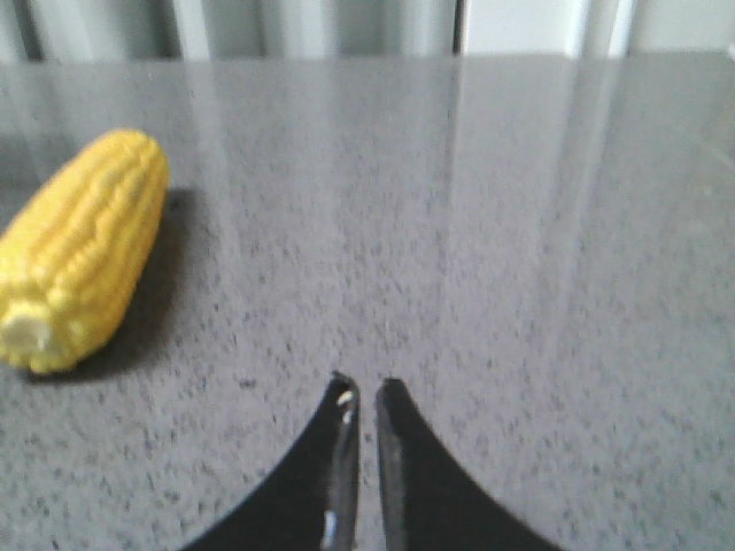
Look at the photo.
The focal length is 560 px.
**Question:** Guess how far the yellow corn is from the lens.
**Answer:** 19.5 centimetres.

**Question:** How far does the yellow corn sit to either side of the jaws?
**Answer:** Left 10.2 centimetres.

